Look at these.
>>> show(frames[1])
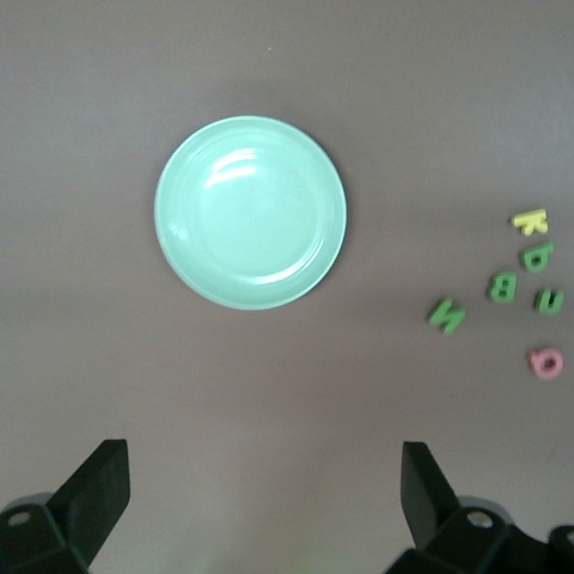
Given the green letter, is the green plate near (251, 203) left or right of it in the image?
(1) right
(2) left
(2) left

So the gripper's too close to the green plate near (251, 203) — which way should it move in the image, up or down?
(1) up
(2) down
(2) down

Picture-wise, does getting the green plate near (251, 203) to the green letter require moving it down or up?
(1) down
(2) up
(1) down

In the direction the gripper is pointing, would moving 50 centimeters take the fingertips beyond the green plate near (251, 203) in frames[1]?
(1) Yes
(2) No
(1) Yes

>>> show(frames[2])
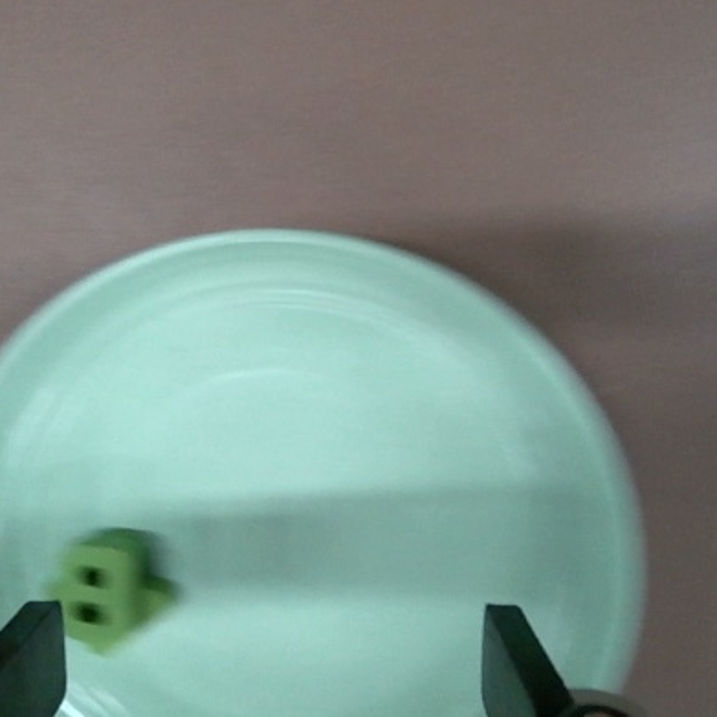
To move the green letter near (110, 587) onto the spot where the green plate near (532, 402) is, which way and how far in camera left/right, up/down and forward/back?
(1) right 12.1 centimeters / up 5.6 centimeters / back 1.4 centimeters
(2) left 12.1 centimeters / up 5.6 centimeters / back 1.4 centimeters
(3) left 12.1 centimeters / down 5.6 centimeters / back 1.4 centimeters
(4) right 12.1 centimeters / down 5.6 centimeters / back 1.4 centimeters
(1) right 12.1 centimeters / up 5.6 centimeters / back 1.4 centimeters

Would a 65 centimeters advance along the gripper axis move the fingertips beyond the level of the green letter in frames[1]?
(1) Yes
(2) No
(1) Yes

